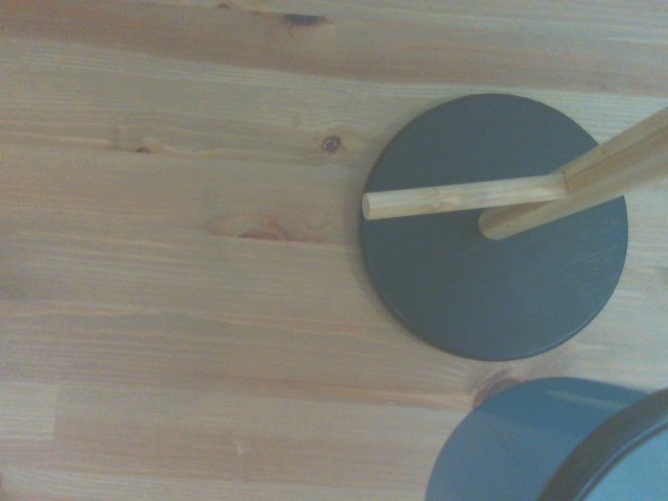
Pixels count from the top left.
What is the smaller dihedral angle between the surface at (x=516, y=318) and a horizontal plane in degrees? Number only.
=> 2
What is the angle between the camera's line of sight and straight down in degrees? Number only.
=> 6
